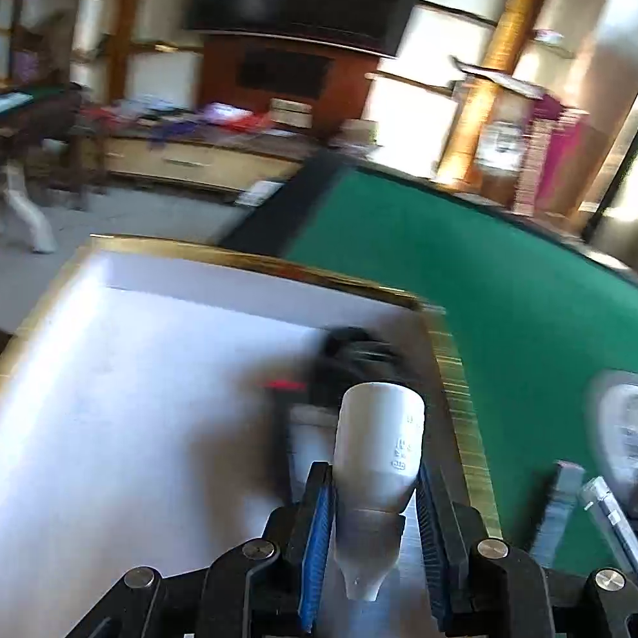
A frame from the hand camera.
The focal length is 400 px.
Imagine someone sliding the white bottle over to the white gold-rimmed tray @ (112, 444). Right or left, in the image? Left.
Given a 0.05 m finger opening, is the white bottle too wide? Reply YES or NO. NO.
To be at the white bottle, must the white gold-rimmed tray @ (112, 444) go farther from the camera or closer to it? Closer.
